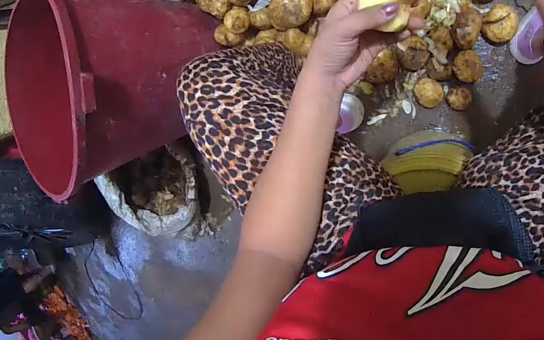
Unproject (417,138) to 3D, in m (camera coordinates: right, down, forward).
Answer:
(0.342, -0.069, 0.726)

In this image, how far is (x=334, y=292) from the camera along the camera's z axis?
0.25 meters

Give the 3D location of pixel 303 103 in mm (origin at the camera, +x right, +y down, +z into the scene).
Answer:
(32, -68, 333)

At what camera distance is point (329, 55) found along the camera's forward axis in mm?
299

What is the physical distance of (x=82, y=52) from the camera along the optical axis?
0.46 m

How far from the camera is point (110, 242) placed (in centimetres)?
148.1

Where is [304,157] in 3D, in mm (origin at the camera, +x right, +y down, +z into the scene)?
(33, -13, 341)

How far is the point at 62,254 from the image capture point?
5.543ft

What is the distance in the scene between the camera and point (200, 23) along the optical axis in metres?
0.73

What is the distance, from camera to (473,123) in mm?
650

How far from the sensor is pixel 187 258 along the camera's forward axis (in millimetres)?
1247

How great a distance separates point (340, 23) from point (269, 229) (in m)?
0.22

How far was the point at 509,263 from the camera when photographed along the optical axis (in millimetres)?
211
